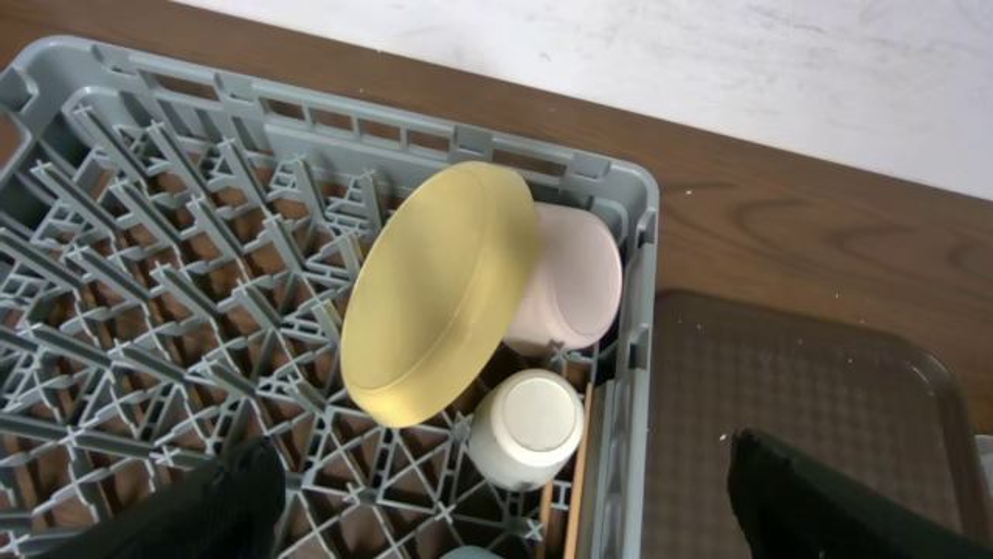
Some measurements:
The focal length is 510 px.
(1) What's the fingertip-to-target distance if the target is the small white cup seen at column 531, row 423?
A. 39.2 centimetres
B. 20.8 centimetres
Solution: B
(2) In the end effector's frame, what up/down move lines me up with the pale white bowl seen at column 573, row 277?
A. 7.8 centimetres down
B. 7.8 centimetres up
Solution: A
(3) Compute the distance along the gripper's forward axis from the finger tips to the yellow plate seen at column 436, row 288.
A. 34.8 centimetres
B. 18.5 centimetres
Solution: B
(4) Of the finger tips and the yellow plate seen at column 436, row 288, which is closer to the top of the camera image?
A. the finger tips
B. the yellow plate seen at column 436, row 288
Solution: B
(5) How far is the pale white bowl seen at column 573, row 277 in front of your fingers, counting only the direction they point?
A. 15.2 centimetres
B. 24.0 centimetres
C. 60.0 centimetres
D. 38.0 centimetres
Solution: B
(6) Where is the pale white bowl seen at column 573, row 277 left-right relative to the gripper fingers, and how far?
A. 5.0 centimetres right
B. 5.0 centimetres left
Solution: A
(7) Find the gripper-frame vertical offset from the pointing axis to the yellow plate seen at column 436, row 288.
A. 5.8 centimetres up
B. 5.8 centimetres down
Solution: B
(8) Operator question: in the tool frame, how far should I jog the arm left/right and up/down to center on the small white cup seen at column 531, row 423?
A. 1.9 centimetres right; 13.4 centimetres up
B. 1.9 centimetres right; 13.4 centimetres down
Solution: B
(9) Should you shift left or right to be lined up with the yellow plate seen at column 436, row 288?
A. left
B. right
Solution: A
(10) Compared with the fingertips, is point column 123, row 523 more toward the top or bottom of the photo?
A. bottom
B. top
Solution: A
